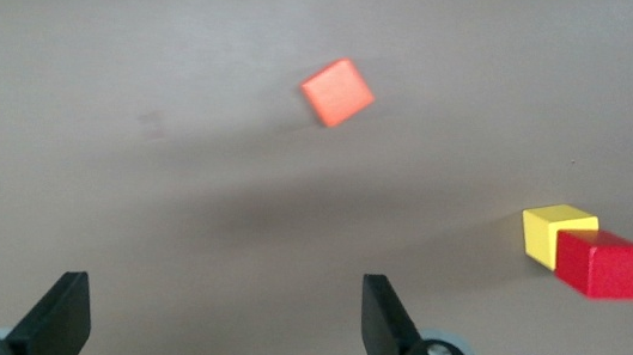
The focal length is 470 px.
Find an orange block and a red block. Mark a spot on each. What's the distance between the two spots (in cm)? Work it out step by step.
Orange block: pixel (336, 91), depth ≈ 44.1 cm
Red block: pixel (594, 259), depth ≈ 40.7 cm
Gap across the image ≈ 26.9 cm
Depth gap = 44.1 - 40.7 = 3.4 cm
Distance = √(gap across the image² + depth gap²) = √(26.9² + 3.4²) = 27.1 cm
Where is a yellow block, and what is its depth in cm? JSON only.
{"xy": [543, 222], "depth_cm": 47.0}
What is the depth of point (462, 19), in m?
0.487
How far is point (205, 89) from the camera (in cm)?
48.8
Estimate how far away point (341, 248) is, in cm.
50.1
